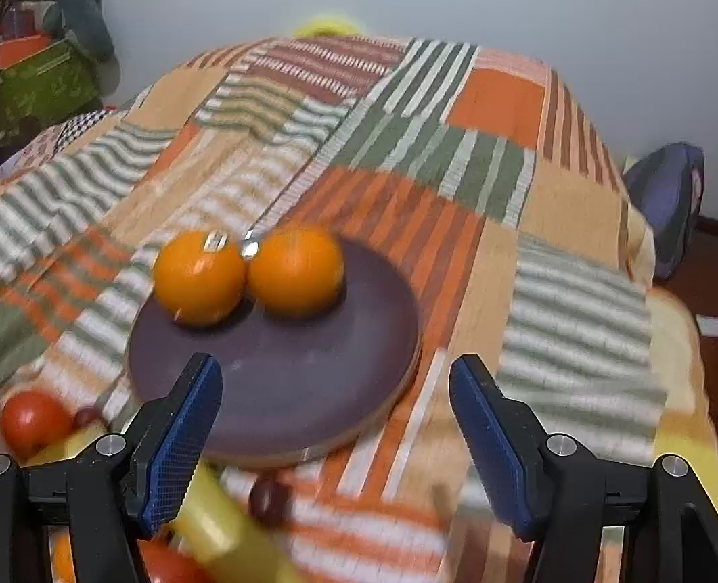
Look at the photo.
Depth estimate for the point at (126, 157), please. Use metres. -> Approximately 0.432 metres.
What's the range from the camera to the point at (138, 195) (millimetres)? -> I'd say 361 millimetres.
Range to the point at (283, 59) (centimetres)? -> Its depth is about 50.1 centimetres.
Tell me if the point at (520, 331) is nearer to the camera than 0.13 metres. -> No.
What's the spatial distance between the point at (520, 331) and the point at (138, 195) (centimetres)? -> It comes to 35.8 centimetres.
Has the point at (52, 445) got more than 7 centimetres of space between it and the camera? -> Yes.
